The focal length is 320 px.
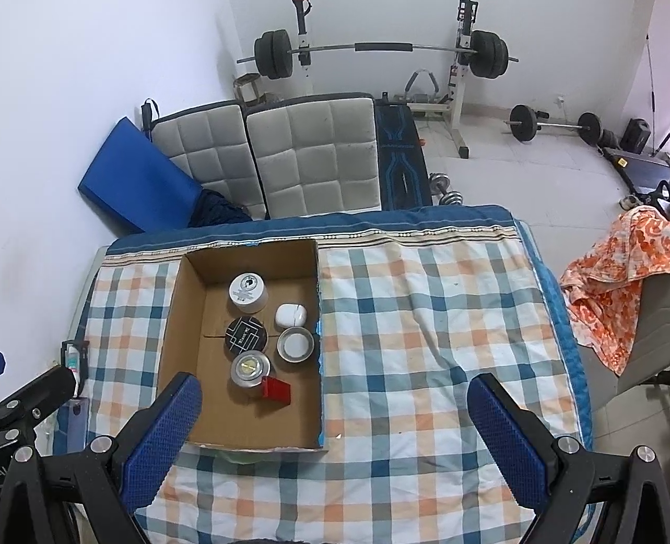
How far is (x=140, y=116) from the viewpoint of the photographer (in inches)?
35.86

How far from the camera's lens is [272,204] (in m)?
1.087

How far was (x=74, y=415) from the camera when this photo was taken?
484 mm

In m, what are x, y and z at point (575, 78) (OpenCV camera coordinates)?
(1.912, -1.566, 1.672)

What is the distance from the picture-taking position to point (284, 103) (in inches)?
33.41

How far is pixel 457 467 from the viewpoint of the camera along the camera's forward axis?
0.406m

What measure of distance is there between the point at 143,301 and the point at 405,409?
1.895 ft

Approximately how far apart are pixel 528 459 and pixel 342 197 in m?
1.072

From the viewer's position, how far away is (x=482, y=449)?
1.360 feet

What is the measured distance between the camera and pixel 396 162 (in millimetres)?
1654

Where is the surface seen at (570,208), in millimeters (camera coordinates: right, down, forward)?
(1481, -416, 1607)

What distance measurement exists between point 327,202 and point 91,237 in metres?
0.787

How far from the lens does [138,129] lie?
835 mm

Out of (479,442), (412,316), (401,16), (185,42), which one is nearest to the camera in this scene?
(479,442)

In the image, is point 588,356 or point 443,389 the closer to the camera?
point 443,389

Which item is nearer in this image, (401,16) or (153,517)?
(153,517)

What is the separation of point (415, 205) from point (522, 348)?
1105mm

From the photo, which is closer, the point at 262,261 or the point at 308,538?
the point at 308,538

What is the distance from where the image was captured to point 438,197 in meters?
1.614

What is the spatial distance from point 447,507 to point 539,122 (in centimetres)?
275.5

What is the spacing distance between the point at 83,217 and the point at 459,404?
1017 millimetres

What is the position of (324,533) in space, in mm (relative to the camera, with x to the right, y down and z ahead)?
(-16, 388, 363)

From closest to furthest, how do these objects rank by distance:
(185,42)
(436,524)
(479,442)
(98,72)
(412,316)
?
(436,524), (479,442), (412,316), (98,72), (185,42)
